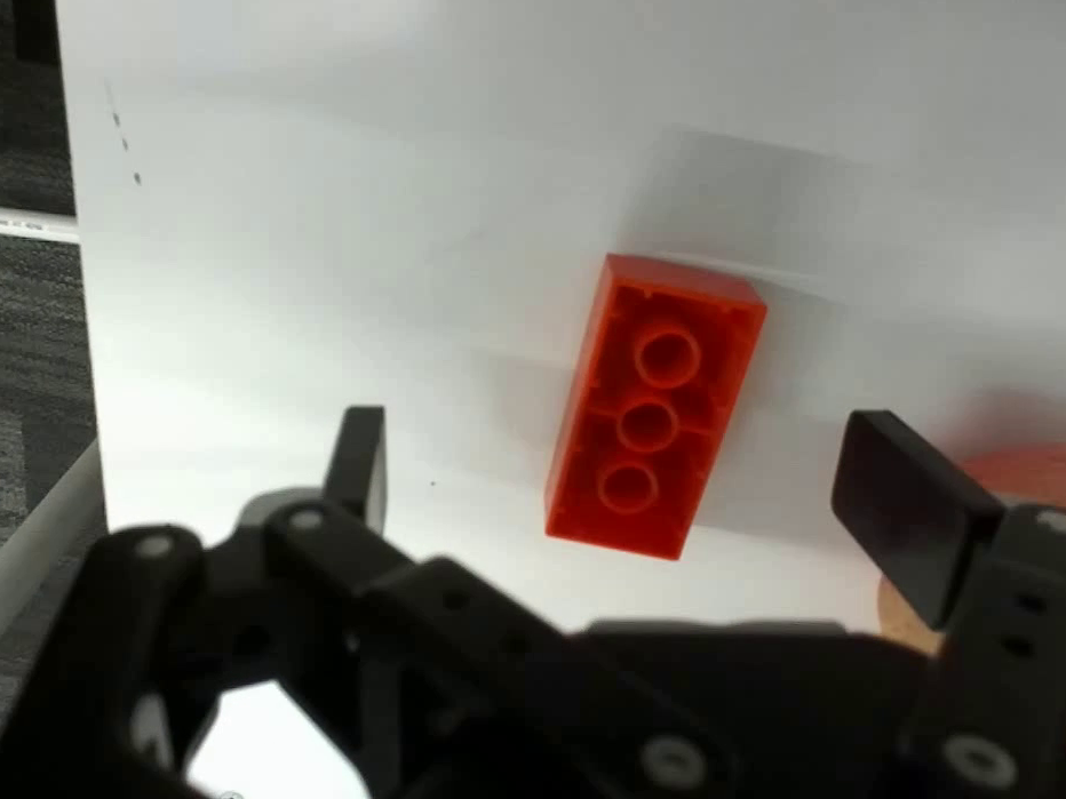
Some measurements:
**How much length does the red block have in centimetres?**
6.6 cm

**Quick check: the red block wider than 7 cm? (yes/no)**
No

